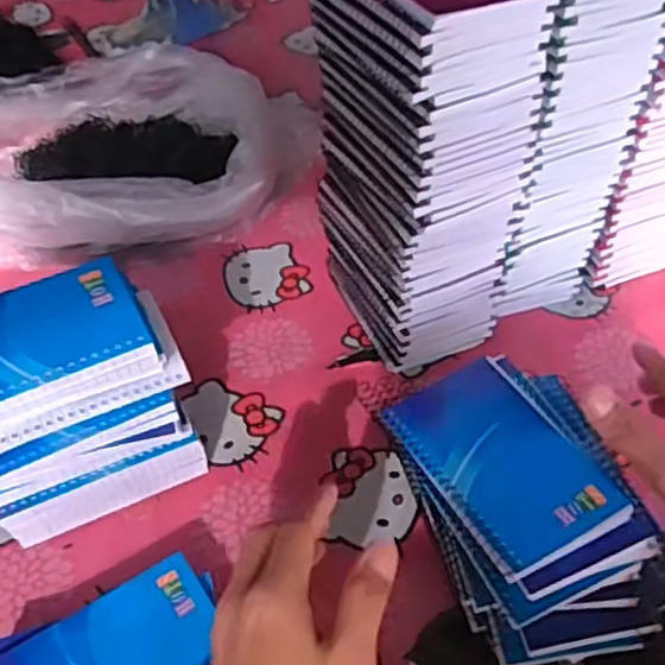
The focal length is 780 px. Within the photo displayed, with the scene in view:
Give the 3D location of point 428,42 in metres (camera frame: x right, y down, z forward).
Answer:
(0.050, -0.152, 0.418)

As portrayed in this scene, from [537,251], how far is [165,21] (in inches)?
25.37

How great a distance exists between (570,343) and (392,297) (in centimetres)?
16.5

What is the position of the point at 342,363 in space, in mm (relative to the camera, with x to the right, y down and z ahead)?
(8, 26, 630)

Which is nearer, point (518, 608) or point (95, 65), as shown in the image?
point (518, 608)

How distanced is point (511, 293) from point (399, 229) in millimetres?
149

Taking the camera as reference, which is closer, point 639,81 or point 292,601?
point 292,601

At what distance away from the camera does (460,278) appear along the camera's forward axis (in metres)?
0.575

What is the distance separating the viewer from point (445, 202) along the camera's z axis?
504mm

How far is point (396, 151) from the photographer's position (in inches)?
19.38

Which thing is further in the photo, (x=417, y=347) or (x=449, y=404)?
(x=417, y=347)

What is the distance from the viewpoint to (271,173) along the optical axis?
2.482ft

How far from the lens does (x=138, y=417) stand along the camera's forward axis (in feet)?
1.598

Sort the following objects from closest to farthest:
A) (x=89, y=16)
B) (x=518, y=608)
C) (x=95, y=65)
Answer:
(x=518, y=608), (x=95, y=65), (x=89, y=16)

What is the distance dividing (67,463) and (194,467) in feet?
0.284

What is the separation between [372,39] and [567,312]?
12.22 inches

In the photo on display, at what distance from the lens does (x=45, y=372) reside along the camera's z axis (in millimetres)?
412

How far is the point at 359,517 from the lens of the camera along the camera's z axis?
1.756ft

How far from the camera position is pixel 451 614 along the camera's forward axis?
475mm

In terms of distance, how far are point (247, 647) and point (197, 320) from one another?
37.7 centimetres

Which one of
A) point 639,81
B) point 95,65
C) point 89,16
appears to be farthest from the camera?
point 89,16

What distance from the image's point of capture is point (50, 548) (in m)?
0.528

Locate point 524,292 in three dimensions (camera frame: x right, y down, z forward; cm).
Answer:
(15.6, -3.2, 64.0)
